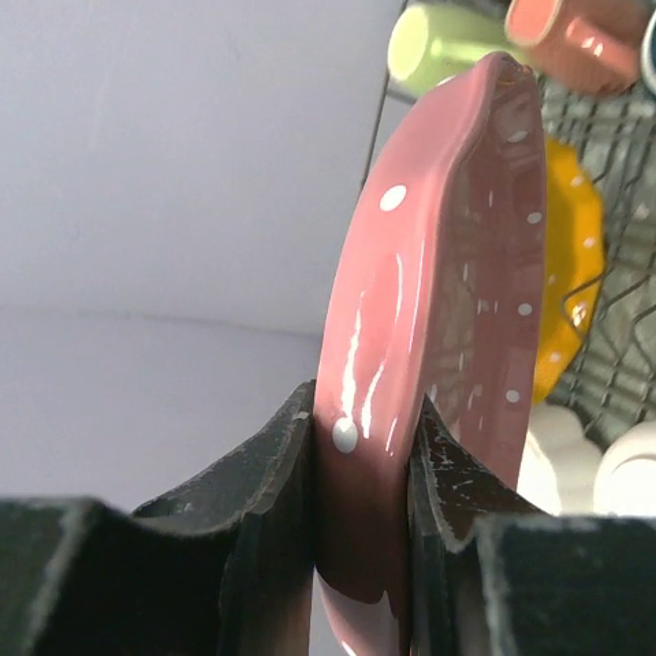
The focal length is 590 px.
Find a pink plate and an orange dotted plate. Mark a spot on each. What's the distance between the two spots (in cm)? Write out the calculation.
Pink plate: at (425, 249), depth ~ 10.5 cm
Orange dotted plate: at (574, 253), depth ~ 41.6 cm
Gap across the image ~ 12.9 cm
Depth gap = 41.6 - 10.5 = 31.1 cm
Straight-line distance = sqrt(gap across the image**2 + depth gap**2) = sqrt(12.9**2 + 31.1**2) = 33.7 cm
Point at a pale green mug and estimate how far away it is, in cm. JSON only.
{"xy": [444, 37], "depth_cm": 44.2}
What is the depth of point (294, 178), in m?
0.613
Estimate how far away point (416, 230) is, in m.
0.107
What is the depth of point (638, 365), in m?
0.400
